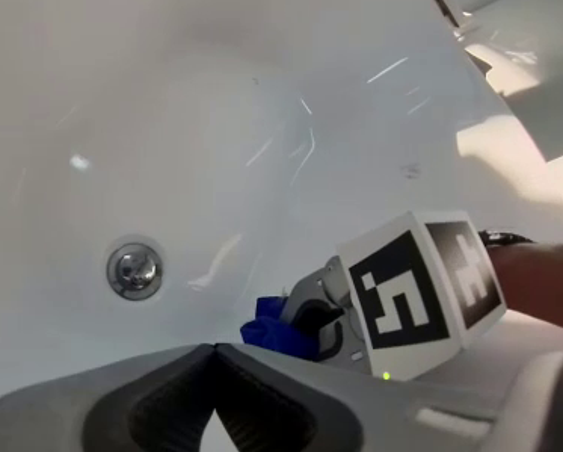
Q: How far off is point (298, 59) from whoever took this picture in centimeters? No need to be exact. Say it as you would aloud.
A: fifty-five centimetres
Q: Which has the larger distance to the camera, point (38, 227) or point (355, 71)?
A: point (355, 71)
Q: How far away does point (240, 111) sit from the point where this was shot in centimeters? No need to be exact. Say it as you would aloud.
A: forty-five centimetres
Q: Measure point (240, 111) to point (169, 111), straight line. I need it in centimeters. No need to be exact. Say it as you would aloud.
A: seventeen centimetres
